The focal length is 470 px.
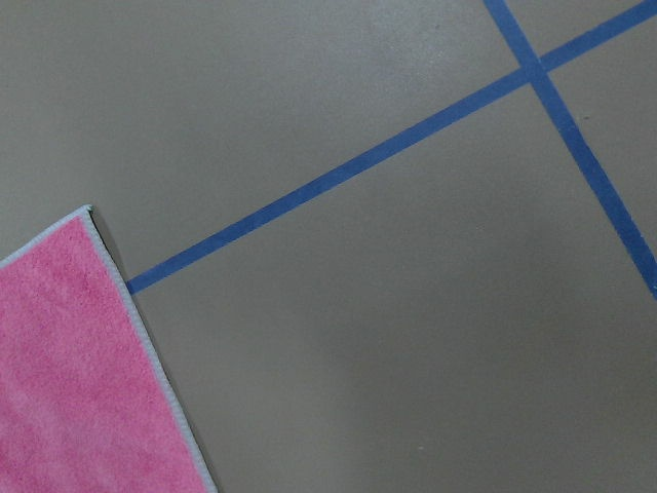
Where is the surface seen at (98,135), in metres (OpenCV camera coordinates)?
(-0.165, -0.079, 0.338)

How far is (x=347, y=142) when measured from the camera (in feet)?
0.965

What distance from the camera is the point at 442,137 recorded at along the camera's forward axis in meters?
0.281

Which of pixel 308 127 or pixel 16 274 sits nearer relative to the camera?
pixel 308 127

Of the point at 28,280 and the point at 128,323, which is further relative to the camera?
the point at 28,280

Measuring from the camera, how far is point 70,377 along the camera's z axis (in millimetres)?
325

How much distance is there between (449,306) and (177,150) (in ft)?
0.673

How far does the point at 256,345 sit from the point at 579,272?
0.633 ft

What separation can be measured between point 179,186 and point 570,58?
0.826ft

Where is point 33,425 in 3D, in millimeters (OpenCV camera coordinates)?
(-206, 126, 329)

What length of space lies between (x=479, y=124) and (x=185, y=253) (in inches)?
7.94

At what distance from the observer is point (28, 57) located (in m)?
0.359

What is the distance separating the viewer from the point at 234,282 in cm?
30.4

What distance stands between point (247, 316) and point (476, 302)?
5.50 inches

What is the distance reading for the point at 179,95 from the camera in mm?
325

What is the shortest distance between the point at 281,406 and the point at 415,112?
197 millimetres

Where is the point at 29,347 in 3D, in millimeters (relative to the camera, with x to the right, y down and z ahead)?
(-212, 73, 335)

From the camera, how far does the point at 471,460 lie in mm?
264

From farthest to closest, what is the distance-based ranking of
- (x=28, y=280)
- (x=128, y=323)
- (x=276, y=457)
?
(x=28, y=280) → (x=128, y=323) → (x=276, y=457)

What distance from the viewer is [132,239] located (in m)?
0.325

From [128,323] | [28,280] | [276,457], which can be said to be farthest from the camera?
[28,280]

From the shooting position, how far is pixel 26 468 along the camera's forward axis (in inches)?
12.90

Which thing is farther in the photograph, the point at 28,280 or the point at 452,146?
the point at 28,280
